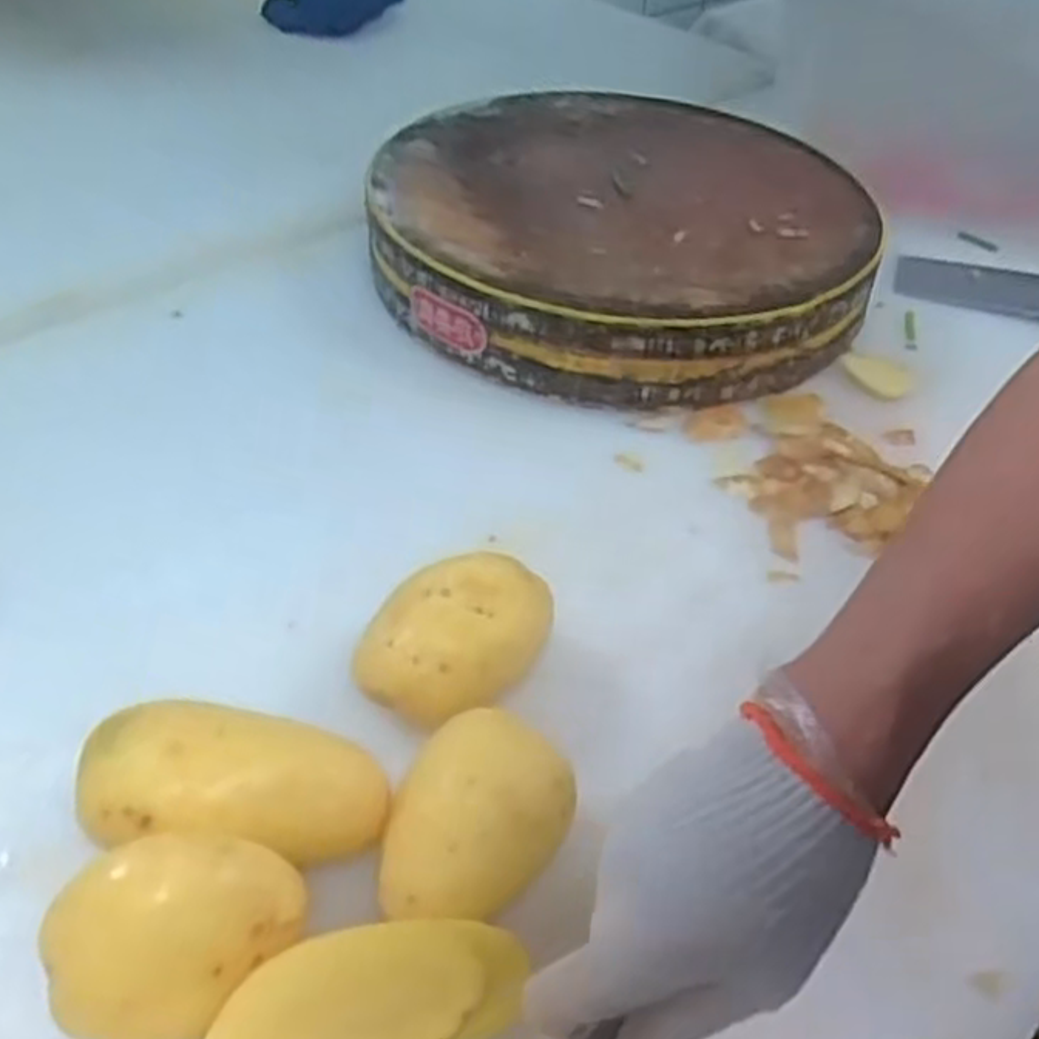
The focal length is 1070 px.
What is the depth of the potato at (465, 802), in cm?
48.9
